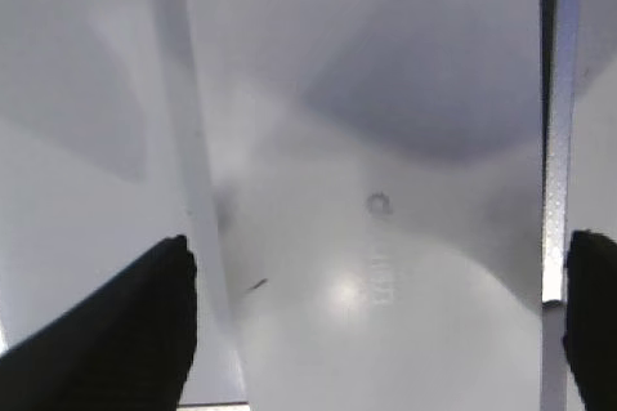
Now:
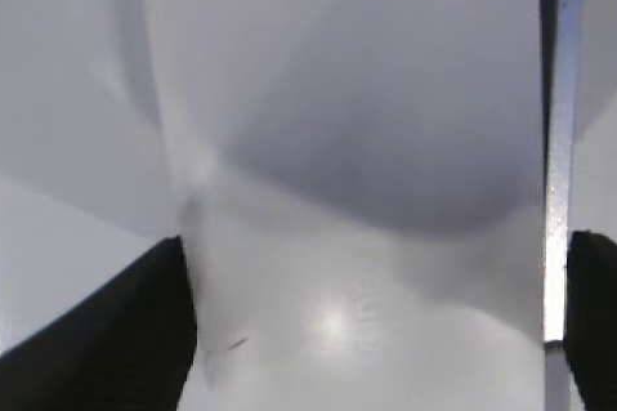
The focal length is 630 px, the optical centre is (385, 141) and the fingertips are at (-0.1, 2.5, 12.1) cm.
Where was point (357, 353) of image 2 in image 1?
[369, 304]
